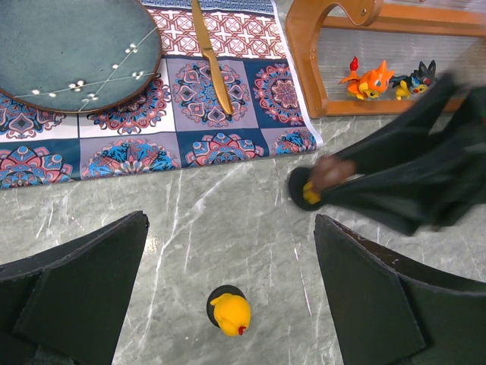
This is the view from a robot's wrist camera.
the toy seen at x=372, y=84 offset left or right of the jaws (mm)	182 right
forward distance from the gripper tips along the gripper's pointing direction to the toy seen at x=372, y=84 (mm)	287
